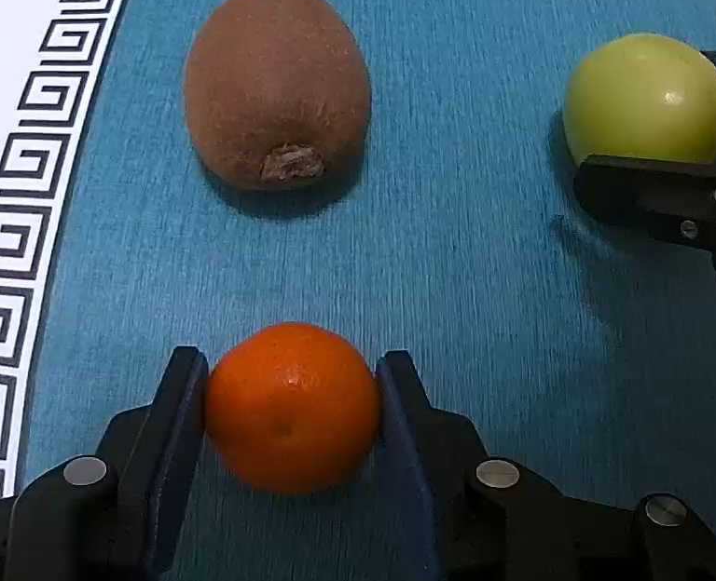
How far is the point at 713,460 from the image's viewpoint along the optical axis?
0.15m

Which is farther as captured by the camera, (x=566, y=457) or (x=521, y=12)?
(x=521, y=12)

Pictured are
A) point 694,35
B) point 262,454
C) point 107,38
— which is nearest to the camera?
point 262,454

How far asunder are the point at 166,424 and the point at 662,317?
144 mm

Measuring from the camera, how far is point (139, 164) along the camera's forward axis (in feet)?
0.50

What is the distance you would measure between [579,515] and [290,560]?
75 mm

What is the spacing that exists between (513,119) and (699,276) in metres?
0.08

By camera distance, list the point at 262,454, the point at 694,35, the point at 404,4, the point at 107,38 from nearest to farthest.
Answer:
the point at 262,454
the point at 107,38
the point at 404,4
the point at 694,35

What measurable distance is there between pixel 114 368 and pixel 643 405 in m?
0.14

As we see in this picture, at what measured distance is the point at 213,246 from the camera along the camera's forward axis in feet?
0.49

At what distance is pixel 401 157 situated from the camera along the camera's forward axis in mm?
165

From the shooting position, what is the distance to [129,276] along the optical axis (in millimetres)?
143

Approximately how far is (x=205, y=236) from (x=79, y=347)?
0.148 feet

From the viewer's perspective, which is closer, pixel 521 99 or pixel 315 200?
pixel 315 200

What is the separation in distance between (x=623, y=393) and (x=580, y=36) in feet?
0.44

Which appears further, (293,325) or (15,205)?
(15,205)

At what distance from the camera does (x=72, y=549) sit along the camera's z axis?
60 millimetres

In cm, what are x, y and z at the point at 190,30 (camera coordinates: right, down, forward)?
(-5.5, -8.6, 17.1)

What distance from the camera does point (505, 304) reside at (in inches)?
6.09

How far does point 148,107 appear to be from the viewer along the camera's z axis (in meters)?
0.16

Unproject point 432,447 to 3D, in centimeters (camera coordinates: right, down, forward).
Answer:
(1.2, 2.5, 9.0)

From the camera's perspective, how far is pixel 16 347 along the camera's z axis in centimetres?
13.1

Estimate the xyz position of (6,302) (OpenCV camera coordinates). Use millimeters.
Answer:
(-94, 6, 135)
